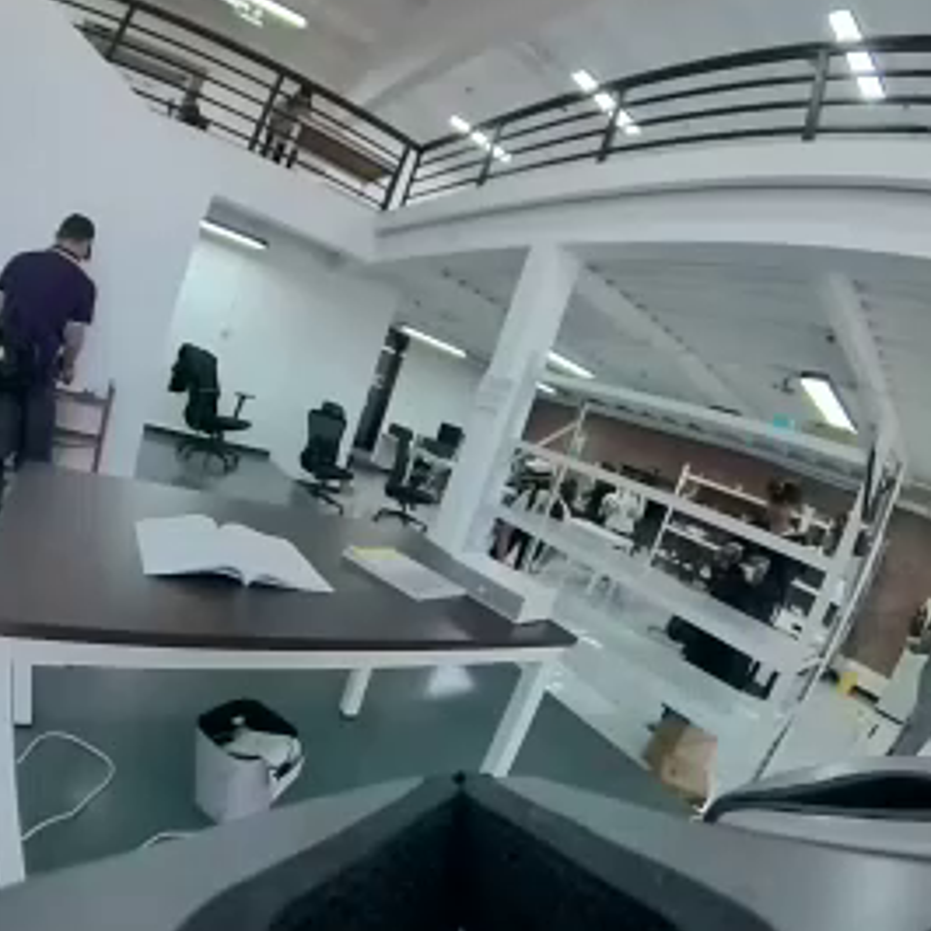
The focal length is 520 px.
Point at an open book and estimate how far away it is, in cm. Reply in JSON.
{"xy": [232, 558], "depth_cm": 98.5}
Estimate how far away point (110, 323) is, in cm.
269.1
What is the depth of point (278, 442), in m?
6.437
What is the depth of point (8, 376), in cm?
197.2
